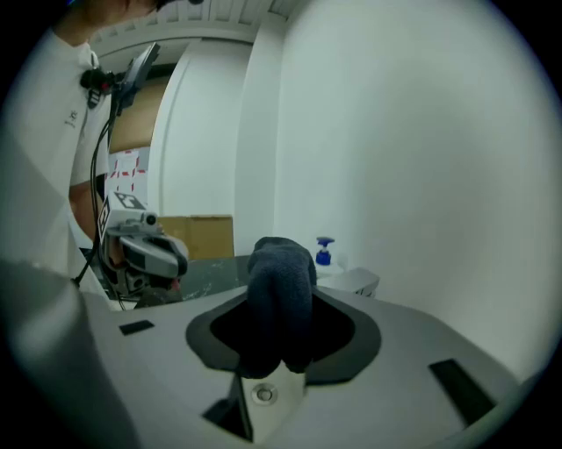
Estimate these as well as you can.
Input: How far does the camera sit from pixel (323, 185)? I need it in millimetres. Just the number.
Output: 348
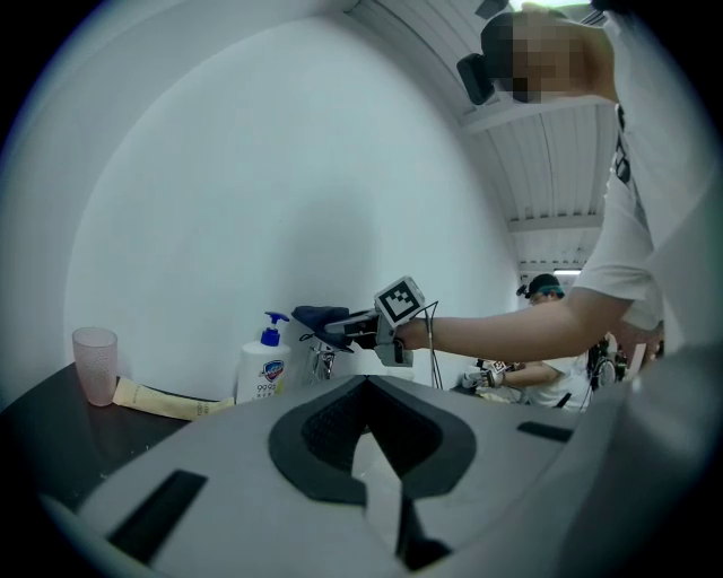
Input: How far does the camera sit from pixel (334, 271)? I need it in millimetres. Just the number.
Output: 412
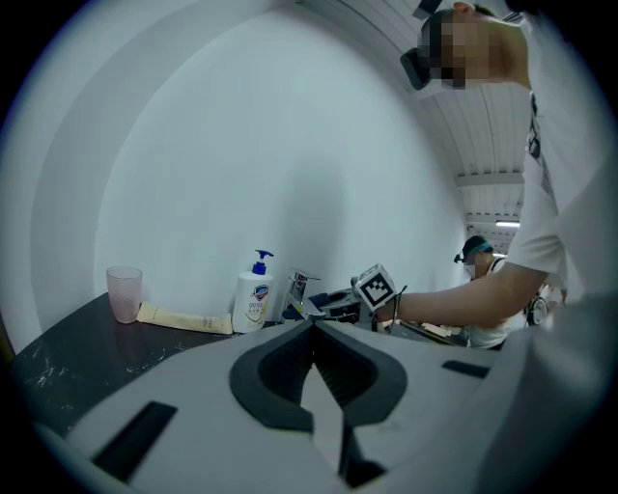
Input: How far does the camera sit from pixel (181, 253)? I need it in millimetres. Just the number.
Output: 287
